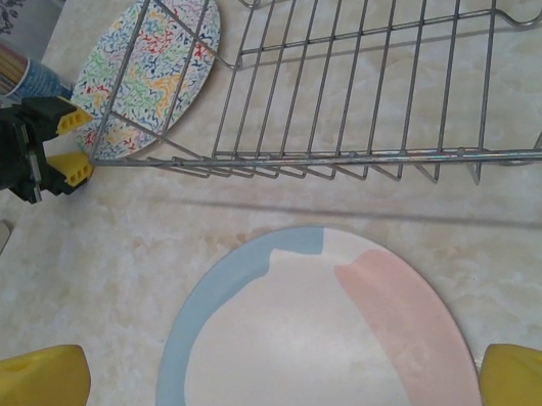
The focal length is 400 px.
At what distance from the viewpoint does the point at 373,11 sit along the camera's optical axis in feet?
1.225

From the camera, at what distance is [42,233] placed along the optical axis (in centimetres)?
52.1

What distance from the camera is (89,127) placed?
541 mm

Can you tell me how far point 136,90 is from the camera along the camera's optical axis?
51.6 centimetres

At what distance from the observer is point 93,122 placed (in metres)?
0.539

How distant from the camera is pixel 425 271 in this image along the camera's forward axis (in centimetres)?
27.4

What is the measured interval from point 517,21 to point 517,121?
8.4 cm

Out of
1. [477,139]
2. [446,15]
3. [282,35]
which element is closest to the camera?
[477,139]

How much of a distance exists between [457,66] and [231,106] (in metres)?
0.219

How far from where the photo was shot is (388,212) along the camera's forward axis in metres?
0.301

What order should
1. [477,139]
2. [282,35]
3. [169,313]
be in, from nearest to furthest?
[477,139]
[169,313]
[282,35]

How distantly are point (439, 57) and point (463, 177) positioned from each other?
10.8cm

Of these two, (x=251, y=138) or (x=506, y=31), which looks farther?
(x=251, y=138)

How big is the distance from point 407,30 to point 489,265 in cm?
21.3

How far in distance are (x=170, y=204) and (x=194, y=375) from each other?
173mm

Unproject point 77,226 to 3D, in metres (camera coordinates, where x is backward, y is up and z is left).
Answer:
(-0.489, -0.029, 0.233)

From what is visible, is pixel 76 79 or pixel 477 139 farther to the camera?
pixel 76 79

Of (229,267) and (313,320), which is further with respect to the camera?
(229,267)

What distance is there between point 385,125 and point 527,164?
10.8 centimetres

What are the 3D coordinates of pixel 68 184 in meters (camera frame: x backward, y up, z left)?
(-0.472, 0.021, 0.236)

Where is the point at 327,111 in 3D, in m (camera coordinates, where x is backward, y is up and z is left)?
(-0.361, 0.081, -0.051)

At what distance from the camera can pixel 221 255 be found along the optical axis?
14.43 inches

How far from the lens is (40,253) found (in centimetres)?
50.8
